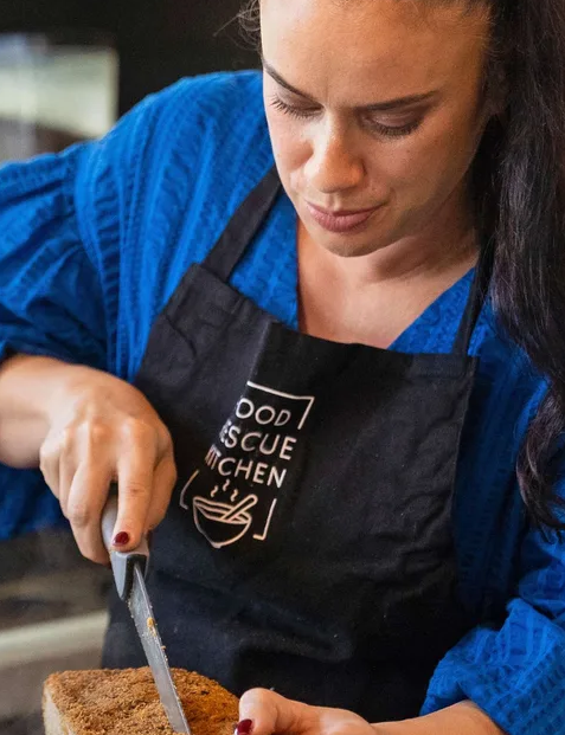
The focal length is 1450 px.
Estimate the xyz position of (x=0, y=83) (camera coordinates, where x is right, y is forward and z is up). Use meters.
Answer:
(-0.51, 2.62, 0.52)

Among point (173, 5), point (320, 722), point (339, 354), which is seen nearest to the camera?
point (320, 722)

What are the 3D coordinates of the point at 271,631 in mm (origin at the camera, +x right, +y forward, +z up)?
(-10, 1339, -244)

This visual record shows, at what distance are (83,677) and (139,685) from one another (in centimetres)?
7

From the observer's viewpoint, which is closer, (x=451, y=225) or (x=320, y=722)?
(x=320, y=722)

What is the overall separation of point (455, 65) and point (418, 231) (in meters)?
0.20

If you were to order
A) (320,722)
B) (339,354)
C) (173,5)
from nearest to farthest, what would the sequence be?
(320,722), (339,354), (173,5)

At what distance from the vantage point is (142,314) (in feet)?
4.95

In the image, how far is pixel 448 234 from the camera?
4.56 feet

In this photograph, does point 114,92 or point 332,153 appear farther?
point 114,92

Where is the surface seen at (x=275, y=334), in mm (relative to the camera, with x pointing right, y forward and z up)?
(-7, 1378, 32)

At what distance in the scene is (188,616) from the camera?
1.39 m

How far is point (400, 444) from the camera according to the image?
1.32m

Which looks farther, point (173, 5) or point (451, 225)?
point (173, 5)

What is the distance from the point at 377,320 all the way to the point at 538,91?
28 centimetres

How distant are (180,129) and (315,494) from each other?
0.44 meters

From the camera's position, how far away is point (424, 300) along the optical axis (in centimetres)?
139

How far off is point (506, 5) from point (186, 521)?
564mm

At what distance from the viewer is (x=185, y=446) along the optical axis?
4.69 ft

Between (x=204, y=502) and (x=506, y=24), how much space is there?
1.72 ft

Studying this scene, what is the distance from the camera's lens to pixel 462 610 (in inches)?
52.1

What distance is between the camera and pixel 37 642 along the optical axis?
2.21 m

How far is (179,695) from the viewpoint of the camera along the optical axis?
3.87 feet
